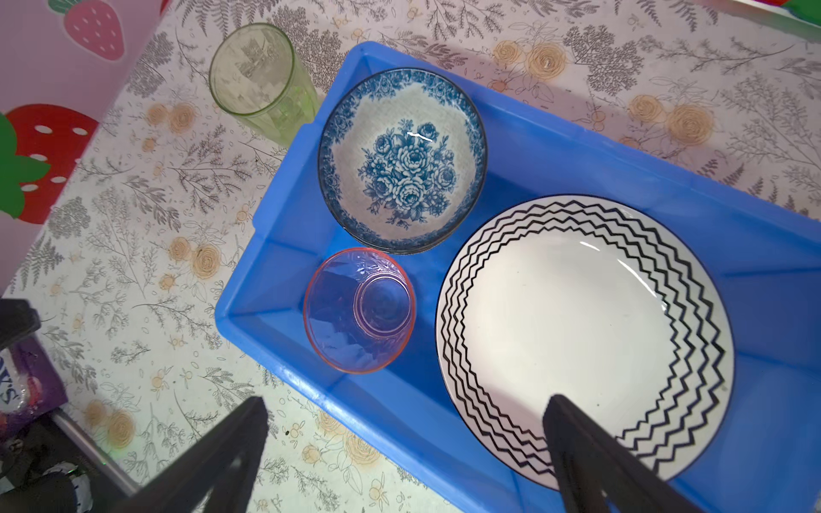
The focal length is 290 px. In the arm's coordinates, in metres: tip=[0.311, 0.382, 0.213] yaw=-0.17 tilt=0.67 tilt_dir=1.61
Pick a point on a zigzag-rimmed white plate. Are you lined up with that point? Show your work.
Zigzag-rimmed white plate: pixel (580, 308)
Where the gripper would land if it went straight down: (433, 343)
Gap right in the image ≈ 0.129 m
Gap up in the image ≈ 0.030 m
Image right, in the arm's axes = (cos(yaw), sin(yaw)) = (cos(-0.17), sin(-0.17)) = (0.986, -0.169)
Image up, in the arm's axes = (-sin(yaw), cos(yaw)) = (0.169, 0.986)
Move = gap right × image right + gap up × image up = 0.129 × (0.986, -0.169) + 0.030 × (0.169, 0.986) = (0.132, 0.008) m
Goal = tip + move = (0.311, 0.382) + (0.132, 0.008) = (0.443, 0.390) m
Distance to move = √(0.132² + 0.008²) = 0.132 m
Lined up (within 0.02 m)? 0.132 ≥ 0.02, so no
